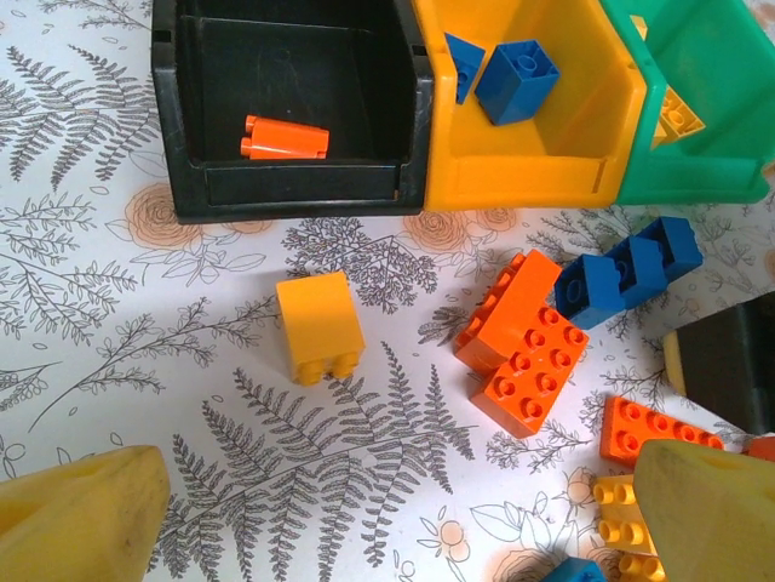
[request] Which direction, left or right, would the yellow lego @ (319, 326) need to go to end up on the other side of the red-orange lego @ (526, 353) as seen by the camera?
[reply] Right.
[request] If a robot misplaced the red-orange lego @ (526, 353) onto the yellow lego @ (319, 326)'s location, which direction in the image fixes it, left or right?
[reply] Right.
